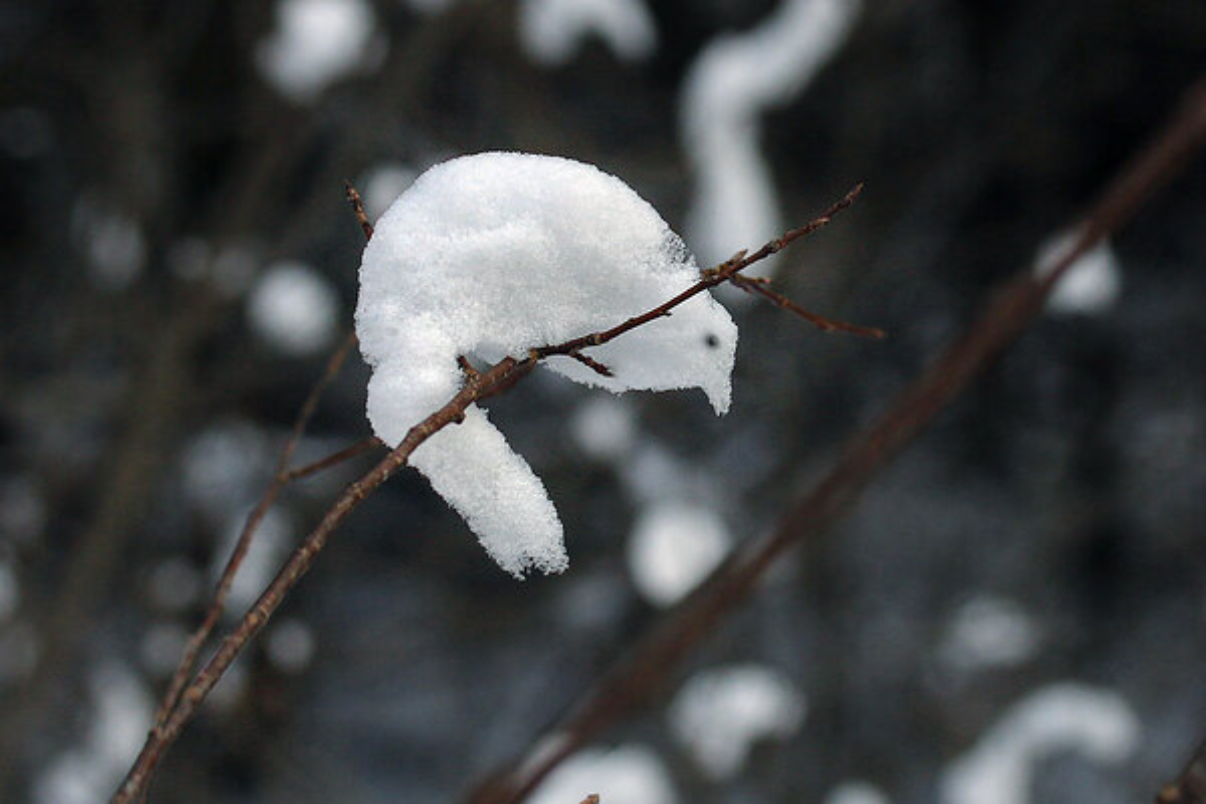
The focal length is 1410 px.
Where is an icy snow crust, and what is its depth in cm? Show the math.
Pixel: (517, 302)
Edges: (437, 491), (597, 169)
Size in the image = √((597 - 437)² + (491 - 169)²) = 360 px
Physical size ≈ 7.1 cm
Depth = focal length · physical size / size in the image = 1410 · 7.1 / 360 = 27.8 cm
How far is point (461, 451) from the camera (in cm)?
27.6
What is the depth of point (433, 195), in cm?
28.1
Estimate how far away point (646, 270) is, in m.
0.280
